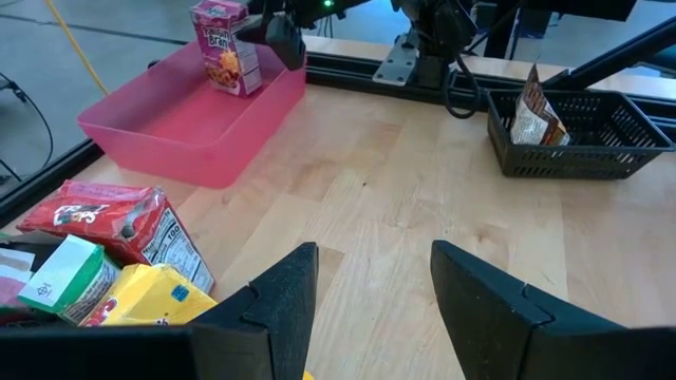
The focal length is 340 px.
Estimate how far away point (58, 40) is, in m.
3.097
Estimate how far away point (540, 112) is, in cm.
34.5
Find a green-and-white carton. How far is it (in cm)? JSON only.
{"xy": [63, 277], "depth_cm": 16.0}
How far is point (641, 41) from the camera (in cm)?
36.1
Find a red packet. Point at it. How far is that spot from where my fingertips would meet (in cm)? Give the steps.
Where the fingertips would meet: at (372, 253), depth: about 11.0 cm
Red packet: at (106, 215), depth: about 19.1 cm
Forward = object depth - fingertip depth = 19.1 - 11.0 = 8.1 cm
Right of the fingertips: about -14.3 cm
Down from the fingertips: about -0.6 cm
Straight-line distance = sqrt(forward^2 + right^2 + down^2) = sqrt(8.1^2 + (-14.3)^2 + (-0.6)^2) = 16.4 cm
